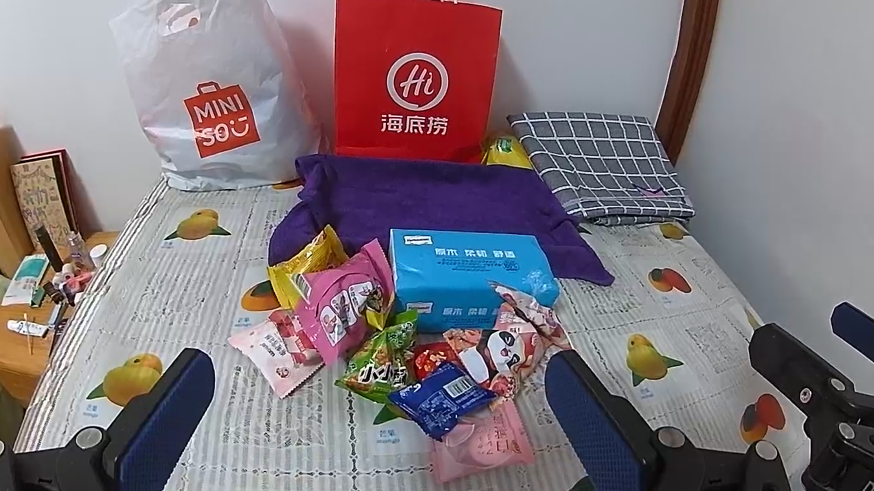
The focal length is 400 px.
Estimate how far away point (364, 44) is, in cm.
48.1
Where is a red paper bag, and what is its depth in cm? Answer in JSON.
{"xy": [414, 63], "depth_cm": 49.8}
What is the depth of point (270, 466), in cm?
24.3
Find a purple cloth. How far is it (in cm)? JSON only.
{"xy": [367, 196], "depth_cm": 54.7}
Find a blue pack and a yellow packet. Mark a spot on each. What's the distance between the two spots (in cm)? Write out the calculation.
Blue pack: pixel (443, 270), depth ≈ 34.4 cm
Yellow packet: pixel (324, 252), depth ≈ 37.1 cm
Difference across the image ≈ 10.8 cm
Depth difference = 37.1 - 34.4 = 2.7 cm
Total distance = √(difference across the image² + depth difference²) = √(10.8² + 2.7²) = 11.1 cm
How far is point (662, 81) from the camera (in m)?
0.627
